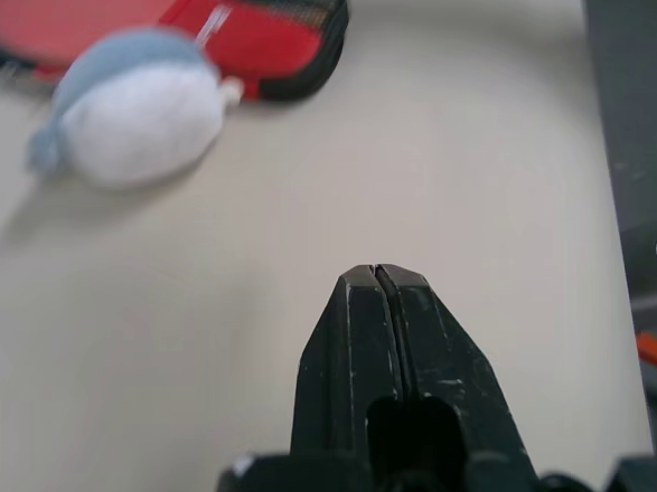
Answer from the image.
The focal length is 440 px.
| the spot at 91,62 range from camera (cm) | 19.5 |
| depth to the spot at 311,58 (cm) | 26.3 |
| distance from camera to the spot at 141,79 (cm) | 19.4 |
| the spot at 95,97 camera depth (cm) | 18.8 |
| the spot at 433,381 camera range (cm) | 6.0 |
